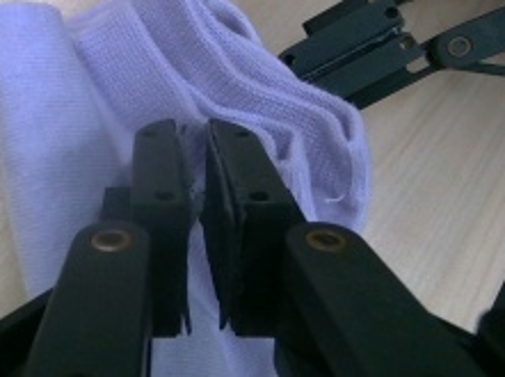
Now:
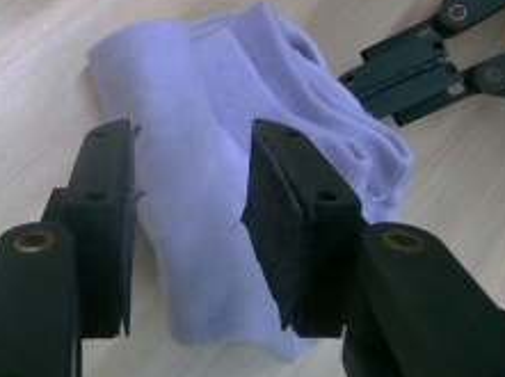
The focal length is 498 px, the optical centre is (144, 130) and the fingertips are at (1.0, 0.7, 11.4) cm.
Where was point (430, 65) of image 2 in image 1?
[383, 37]
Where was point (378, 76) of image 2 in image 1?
[323, 53]
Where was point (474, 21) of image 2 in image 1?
out of view
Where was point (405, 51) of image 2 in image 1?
[354, 21]
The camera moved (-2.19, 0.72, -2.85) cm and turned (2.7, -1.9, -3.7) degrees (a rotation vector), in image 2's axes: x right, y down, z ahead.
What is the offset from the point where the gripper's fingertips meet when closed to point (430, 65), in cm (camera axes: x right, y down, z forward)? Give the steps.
In image 1: (383, 37)
Lens distortion: small, but the point shifts too little to triangulate reliably
Depth by eye ≈ 15.2 cm
Right of the camera = (x − centre x) × depth ÷ focal length = (430 − 144) × 15.2 ÷ 498 = 8.7 cm
Down from the camera = (y − centre y) × depth ÷ focal length = (65 − 130) × 15.2 ÷ 498 = -2.0 cm
Offset = (right, down, depth) − fingertips = (8.7, -2.0, 15.2) − (1.0, 0.7, 11.4) = (7.7, -2.7, 3.8) cm
Between the fingers? no
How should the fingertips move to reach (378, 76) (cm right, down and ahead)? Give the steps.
In image 1: (323, 53)
Lens distortion: small
Without the rotation = (323, 53) rotated by (-2.7, 1.9, 3.7) degrees = (345, 88)
Parallax in x = 345 − 378 = -33 px
Pixels from centre = 345 − 144 = 201 px
Depth = (focal length × move right − pixels from centre × move ahead) ÷ parallax = (498 × (-2.19) − 201 × (-2.85)) ÷ (-33) = (-1090.62 − (-572.85)) ÷ (-33) = -517.77 ÷ (-33) = 15.7 cm
Right of the camera = (x − centre x) × depth ÷ focal length = (378 − 144) × 15.7 ÷ 498 = 7.4 cm
Down from the camera = (y − centre y) × depth ÷ focal length = (76 − 130) × 15.7 ÷ 498 = -1.7 cm
Offset = (right, down, depth) − fingertips = (7.4, -1.7, 15.7) − (1.0, 0.7, 11.4) = (6.4, -2.4, 4.3) cm
Between the fingers? no
